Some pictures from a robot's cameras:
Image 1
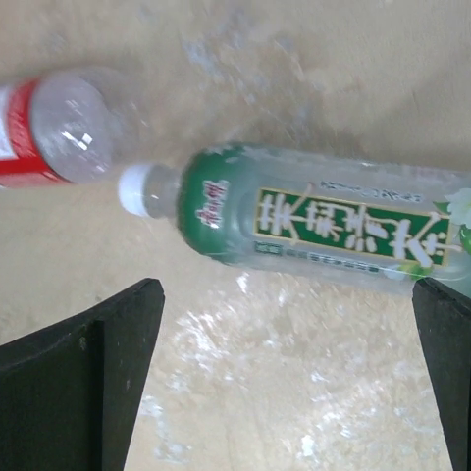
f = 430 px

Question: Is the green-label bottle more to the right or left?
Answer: Right.

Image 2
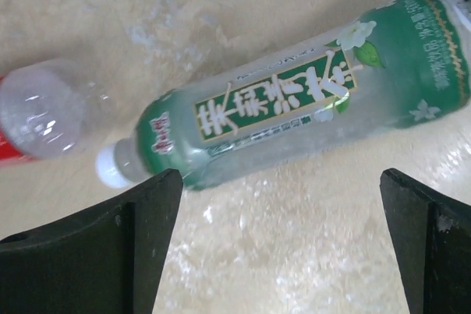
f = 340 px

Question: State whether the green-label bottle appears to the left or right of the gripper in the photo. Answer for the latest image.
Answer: Right.

